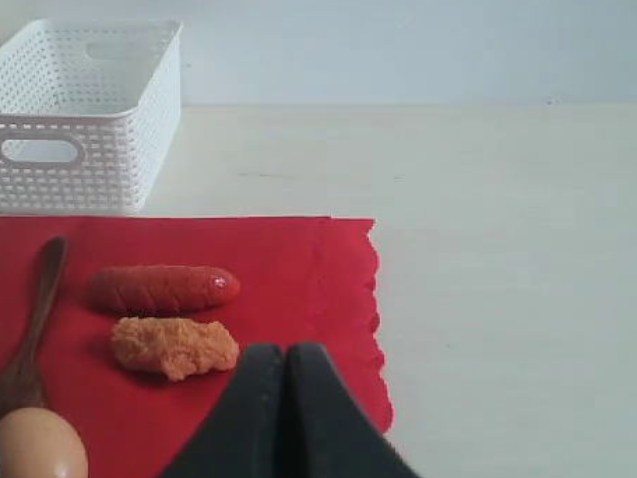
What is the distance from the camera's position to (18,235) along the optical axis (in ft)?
1.566

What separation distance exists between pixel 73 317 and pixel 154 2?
0.343 metres

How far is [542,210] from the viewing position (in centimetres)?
54.0

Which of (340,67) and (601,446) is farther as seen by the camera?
(340,67)

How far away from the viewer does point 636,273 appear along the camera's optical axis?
479 millimetres

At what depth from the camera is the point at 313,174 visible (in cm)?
57.7

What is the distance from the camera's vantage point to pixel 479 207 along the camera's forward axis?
0.540 meters

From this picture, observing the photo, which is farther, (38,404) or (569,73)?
(569,73)

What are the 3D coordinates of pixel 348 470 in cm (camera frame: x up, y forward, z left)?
(-2.6, 8.0, -0.3)

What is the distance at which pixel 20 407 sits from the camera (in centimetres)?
34.8

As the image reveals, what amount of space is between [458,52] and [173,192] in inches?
12.14

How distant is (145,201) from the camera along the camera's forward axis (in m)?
0.539

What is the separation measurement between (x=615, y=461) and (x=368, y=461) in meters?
0.320

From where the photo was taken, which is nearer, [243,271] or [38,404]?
[38,404]

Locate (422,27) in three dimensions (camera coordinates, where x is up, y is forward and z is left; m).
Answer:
(0.199, 0.646, -0.098)

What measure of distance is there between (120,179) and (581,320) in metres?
0.329

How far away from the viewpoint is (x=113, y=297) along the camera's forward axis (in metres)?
0.421

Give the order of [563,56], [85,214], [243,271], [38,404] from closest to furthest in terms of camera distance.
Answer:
1. [38,404]
2. [243,271]
3. [85,214]
4. [563,56]

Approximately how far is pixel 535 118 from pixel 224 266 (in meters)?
0.366

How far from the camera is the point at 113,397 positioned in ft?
1.217

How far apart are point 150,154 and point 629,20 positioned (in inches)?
17.76

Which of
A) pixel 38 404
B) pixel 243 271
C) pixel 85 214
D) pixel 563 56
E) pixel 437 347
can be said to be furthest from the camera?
pixel 563 56

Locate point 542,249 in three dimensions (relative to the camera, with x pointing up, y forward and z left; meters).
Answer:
(-0.007, 0.499, -0.157)
